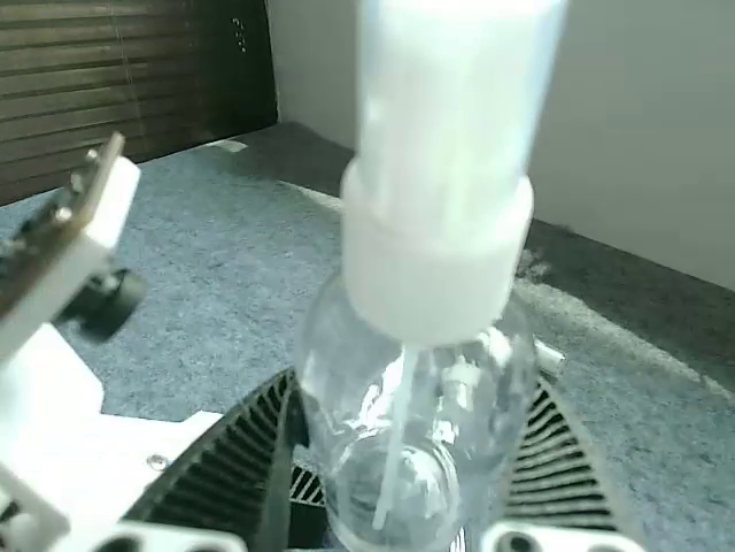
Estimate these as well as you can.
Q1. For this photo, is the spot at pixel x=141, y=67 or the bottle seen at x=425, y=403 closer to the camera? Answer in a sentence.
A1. That's the bottle seen at x=425, y=403.

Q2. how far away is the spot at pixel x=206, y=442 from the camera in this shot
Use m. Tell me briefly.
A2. Roughly 0.091 meters from the viewpoint.

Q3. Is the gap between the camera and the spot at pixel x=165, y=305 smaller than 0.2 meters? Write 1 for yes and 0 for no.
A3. 0

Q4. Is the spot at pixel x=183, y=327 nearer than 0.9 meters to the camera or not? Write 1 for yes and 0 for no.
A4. 1

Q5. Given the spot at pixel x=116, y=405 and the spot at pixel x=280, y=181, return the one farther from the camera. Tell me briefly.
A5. The spot at pixel x=280, y=181.

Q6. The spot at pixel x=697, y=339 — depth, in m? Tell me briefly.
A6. Depth: 0.371 meters.

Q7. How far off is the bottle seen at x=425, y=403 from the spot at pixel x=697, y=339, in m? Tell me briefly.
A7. Around 0.359 meters, point to point.

